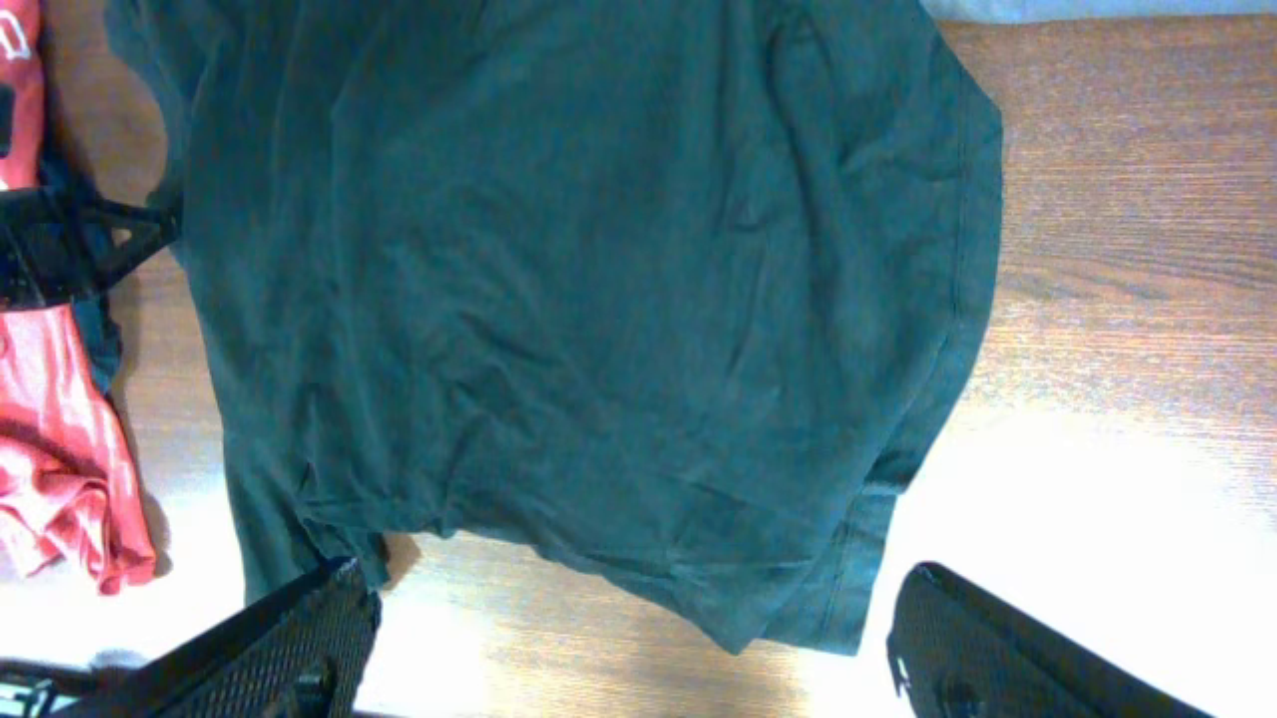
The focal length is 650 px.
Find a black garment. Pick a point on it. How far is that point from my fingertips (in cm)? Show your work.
Where the fingertips would meet: at (631, 595), depth ≈ 9.5 cm
Black garment: at (587, 250), depth ≈ 41.7 cm
Forward = object depth - fingertip depth = 41.7 - 9.5 = 32.2 cm
Right of the fingertips ≈ -2.9 cm
Down from the fingertips ≈ -10.4 cm
Straight-line distance = √(forward² + right² + down²) = √(32.2² + (-2.9)² + (-10.4)²) = 34.0 cm
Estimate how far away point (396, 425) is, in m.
0.454
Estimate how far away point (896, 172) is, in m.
0.373
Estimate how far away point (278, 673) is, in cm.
7.1
